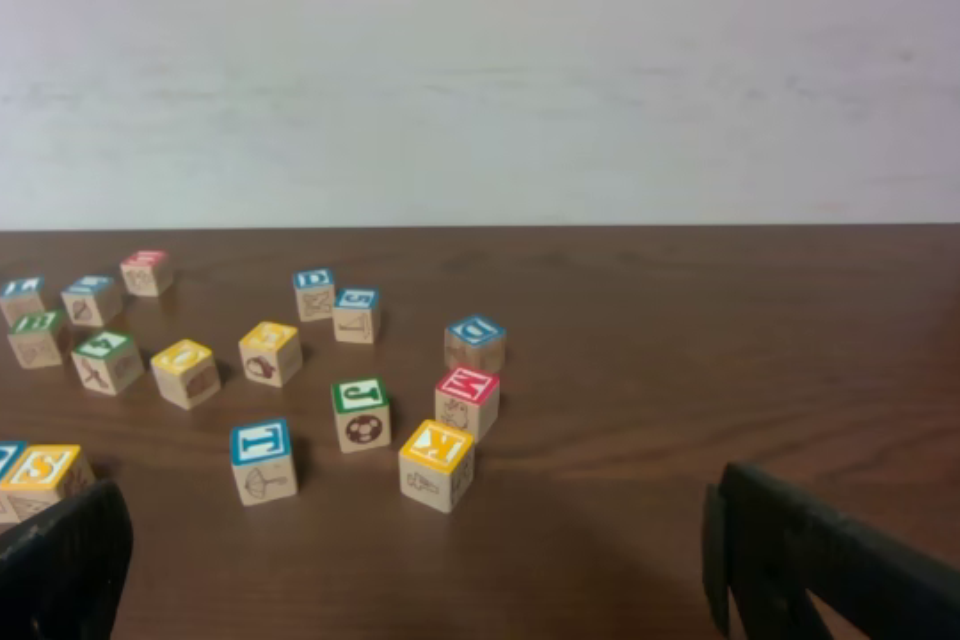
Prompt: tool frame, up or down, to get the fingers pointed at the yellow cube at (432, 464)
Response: Down.

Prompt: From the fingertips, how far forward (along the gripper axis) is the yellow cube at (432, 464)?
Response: Around 16.0 cm.

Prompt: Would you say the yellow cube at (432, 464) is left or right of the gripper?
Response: Right.

